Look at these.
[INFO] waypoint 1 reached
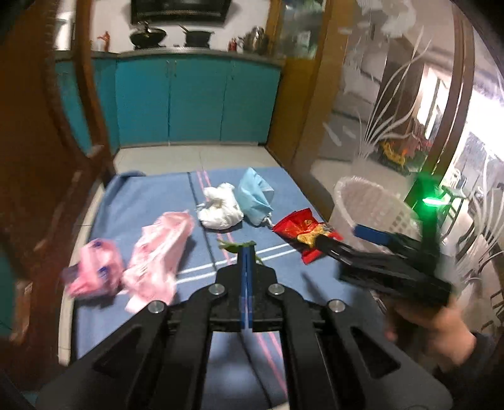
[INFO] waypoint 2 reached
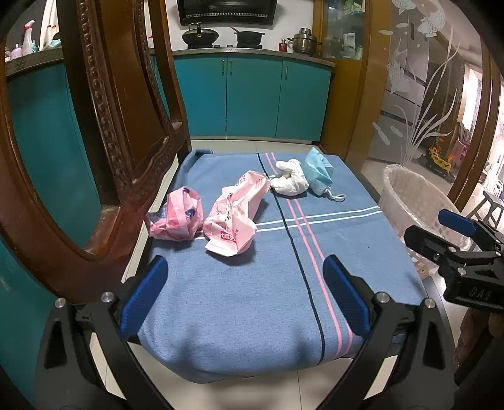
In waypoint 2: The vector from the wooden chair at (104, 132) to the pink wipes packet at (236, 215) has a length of 17.2 centimetres.
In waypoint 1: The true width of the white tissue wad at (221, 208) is 6.3 centimetres.
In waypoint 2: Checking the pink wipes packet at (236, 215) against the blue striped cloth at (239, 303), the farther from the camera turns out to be the pink wipes packet.
